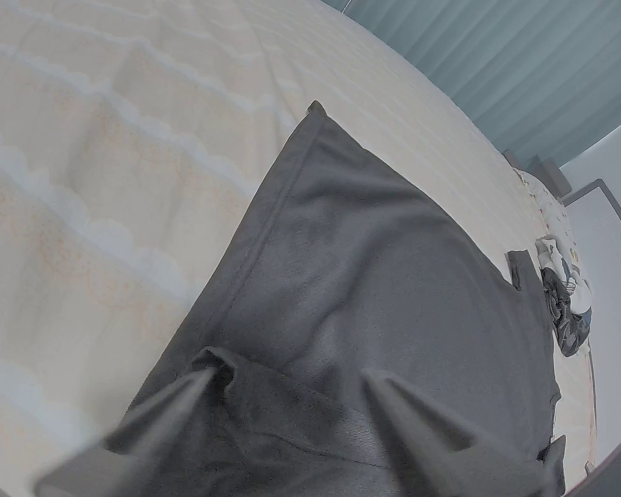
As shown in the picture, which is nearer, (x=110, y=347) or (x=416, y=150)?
(x=110, y=347)

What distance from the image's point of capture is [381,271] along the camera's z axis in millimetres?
164

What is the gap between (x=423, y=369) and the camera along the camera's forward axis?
14.8cm

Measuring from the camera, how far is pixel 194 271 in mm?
110

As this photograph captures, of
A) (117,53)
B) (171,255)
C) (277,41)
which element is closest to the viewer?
(171,255)

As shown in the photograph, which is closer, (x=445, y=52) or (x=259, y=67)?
(x=259, y=67)

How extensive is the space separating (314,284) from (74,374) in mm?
118

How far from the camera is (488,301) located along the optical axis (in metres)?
0.250

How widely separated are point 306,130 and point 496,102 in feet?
5.679

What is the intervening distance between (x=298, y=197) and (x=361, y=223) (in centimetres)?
5.1

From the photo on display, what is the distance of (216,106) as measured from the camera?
0.543ft

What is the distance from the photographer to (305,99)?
0.229 metres

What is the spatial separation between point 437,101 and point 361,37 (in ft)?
1.013

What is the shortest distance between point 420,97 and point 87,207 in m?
0.710

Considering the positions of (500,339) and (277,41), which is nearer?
(500,339)

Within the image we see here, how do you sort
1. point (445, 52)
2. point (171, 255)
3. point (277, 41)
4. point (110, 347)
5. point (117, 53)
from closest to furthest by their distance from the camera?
point (110, 347) < point (171, 255) < point (117, 53) < point (277, 41) < point (445, 52)

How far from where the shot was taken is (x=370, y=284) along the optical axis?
0.153 m

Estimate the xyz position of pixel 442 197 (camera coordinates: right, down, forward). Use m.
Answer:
(0.174, -0.067, 0.305)

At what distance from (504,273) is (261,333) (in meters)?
0.400

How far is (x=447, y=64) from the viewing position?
44.10 inches

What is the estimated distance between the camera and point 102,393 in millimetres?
67

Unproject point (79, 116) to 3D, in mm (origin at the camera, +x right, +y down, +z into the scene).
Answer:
(-140, -83, 102)

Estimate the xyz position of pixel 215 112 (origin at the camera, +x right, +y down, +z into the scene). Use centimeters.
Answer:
(-7.0, -10.2, 16.3)
